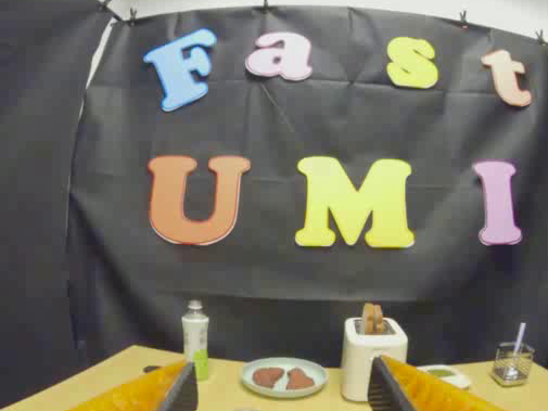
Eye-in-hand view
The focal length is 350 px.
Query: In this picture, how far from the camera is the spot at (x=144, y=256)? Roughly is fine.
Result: about 37 in
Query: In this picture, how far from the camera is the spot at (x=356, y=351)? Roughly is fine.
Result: about 23 in
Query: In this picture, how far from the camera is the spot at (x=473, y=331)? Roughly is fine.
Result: about 33 in
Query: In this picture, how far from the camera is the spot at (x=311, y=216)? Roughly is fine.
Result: about 37 in
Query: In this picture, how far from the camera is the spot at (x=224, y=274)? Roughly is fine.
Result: about 37 in
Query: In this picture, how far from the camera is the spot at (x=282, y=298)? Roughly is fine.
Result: about 36 in
